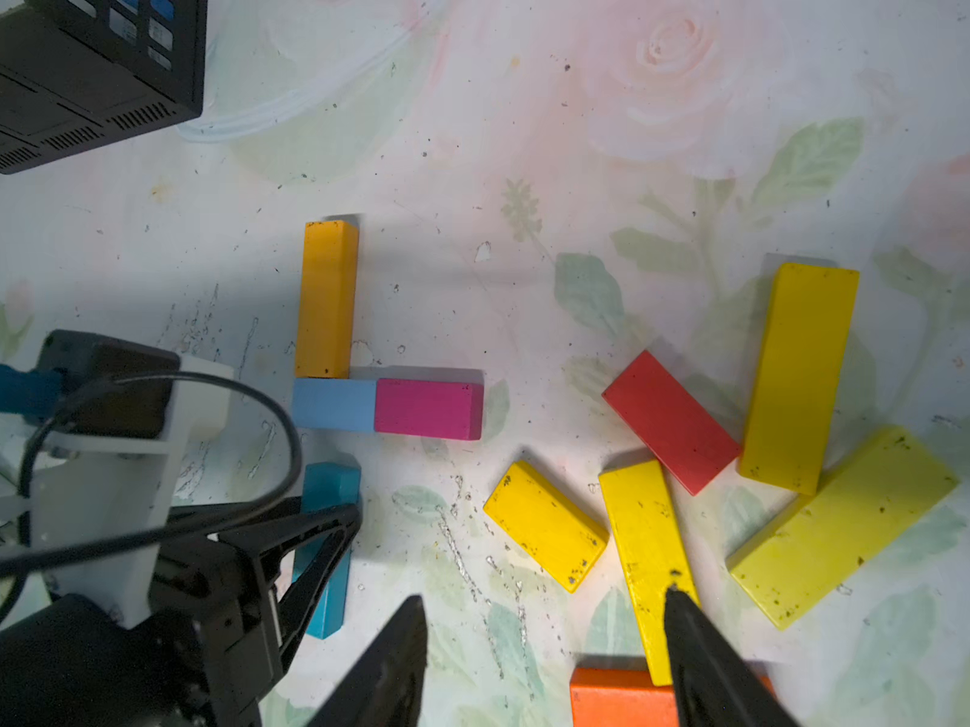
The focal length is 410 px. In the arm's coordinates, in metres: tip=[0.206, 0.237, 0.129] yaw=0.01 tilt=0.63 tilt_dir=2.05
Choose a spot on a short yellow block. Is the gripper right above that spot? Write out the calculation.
Short yellow block: pixel (542, 522)
Going straight down, the gripper lands at: (603, 506)
Gap right in the picture ≈ -0.030 m
Gap up in the picture ≈ -0.010 m
Picture right, in the arm's axes = (cos(yaw), sin(yaw)) = (cos(0.01), sin(0.01)) = (1.000, 0.010)
Picture up, in the arm's axes = (-sin(yaw), cos(yaw)) = (-0.010, 1.000)
Move = gap right × picture right + gap up × picture up = -0.030 × (1.000, 0.010) + (-0.010) × (-0.010, 1.000) = (-0.030, -0.010) m
Target = tip + move = (0.206, 0.237) + (-0.030, -0.010) = (0.176, 0.227) m
Distance to move = √((-0.030)² + (-0.010)²) = 0.032 m
Lined up (within 0.02 m)? 0.032 ≥ 0.02, so no
